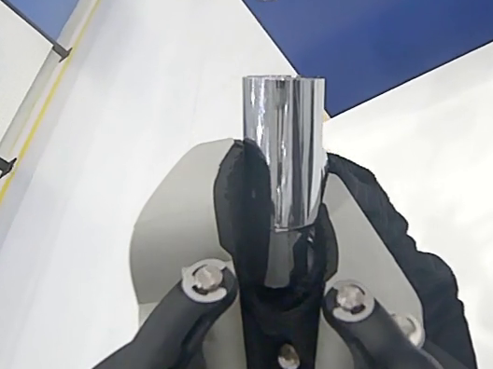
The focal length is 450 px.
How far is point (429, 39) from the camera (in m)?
0.562
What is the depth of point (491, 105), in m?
0.459
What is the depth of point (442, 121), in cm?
48.4
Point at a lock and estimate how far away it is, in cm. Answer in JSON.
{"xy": [282, 153], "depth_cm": 10.9}
